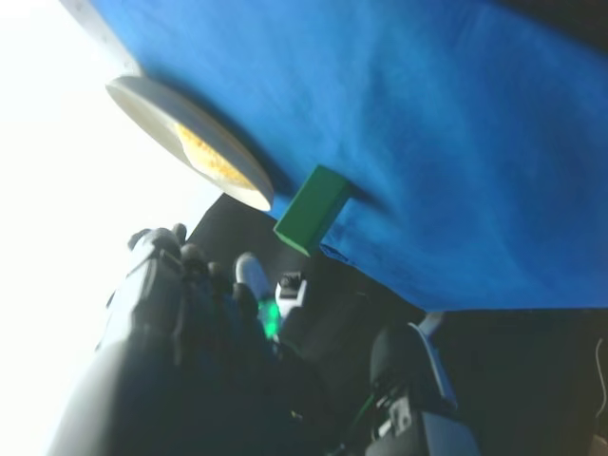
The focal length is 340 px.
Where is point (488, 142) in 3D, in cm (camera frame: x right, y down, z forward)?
(5.4, -3.5, 9.8)

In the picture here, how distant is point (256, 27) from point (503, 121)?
0.087m

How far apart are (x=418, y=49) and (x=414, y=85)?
1.3 cm

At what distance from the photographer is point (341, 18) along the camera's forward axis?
88 mm

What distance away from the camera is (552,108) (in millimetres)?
76

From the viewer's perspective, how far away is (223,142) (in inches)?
8.83

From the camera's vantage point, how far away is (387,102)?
0.359 feet

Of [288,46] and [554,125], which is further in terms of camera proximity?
[288,46]

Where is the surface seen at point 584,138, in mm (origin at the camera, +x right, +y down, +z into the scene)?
(68, -30, 78)

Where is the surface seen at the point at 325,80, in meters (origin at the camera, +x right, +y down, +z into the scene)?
(0.005, -0.065, 0.118)

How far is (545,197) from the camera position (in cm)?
10.6

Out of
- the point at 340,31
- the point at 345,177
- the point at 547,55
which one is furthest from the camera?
the point at 345,177

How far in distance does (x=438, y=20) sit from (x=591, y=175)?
0.059 metres

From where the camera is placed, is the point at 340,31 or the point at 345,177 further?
the point at 345,177

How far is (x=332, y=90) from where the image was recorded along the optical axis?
121 millimetres

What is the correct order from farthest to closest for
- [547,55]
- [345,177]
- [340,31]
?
[345,177] → [340,31] → [547,55]

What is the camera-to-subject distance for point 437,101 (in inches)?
3.76

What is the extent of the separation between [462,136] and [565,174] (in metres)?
0.032

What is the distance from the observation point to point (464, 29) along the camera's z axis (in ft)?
0.234

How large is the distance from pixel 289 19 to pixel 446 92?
0.176 ft

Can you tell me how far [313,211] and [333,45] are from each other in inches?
4.12

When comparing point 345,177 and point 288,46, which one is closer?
point 288,46

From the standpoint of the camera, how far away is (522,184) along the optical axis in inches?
4.19
